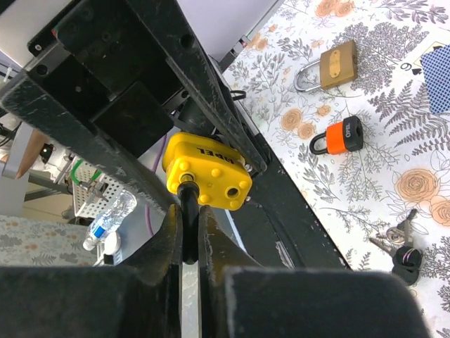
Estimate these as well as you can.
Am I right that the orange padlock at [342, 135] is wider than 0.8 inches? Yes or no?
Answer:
Yes.
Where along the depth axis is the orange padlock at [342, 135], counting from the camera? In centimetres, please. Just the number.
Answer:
39.9
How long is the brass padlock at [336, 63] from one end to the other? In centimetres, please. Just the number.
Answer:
10.1
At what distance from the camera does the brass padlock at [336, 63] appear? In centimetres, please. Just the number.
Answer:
45.2
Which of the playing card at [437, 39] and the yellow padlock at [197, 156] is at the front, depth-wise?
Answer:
yellow padlock
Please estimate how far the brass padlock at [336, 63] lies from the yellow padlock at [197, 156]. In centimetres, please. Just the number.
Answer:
39.5
